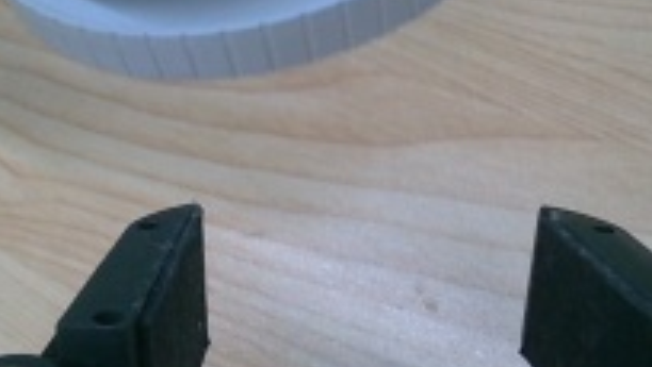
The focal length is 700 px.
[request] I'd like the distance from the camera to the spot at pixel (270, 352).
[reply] It's 13.6 centimeters away.
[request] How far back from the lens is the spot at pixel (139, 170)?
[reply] Somewhere near 17.0 centimeters.
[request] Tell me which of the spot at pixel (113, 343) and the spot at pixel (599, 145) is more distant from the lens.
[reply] I'd go with the spot at pixel (599, 145).
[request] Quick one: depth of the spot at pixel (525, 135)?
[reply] That's 16.1 centimeters.
